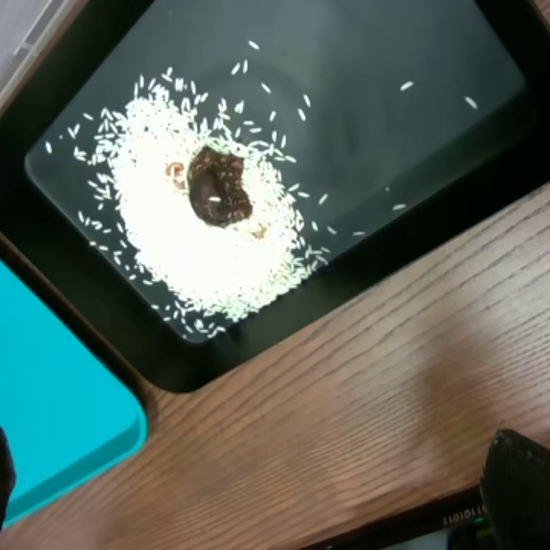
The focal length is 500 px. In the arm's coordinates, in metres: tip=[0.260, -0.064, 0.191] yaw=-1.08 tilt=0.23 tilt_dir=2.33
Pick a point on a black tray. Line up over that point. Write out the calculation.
Black tray: at (451, 159)
Going straight down, the gripper lands at: (329, 170)
Gap right in the image ≈ 0.060 m
Gap up in the image ≈ 0.011 m
Image right, in the arm's axes = (cos(yaw), sin(yaw)) = (cos(-1.08), sin(-1.08)) = (0.471, -0.882)
Image up, in the arm's axes = (-sin(yaw), cos(yaw)) = (0.882, 0.471)
Move = gap right * image right + gap up * image up = 0.060 * (0.471, -0.882) + 0.011 * (0.882, 0.471) = (0.038, -0.048) m
Target = tip + move = (0.260, -0.064) + (0.038, -0.048) = (0.298, -0.112) m
Length of the move = sqrt(0.038^2 + (-0.048)^2) = 0.061 m
Lined up before the move (within 0.02 m)? 0.061 >= 0.02, so no
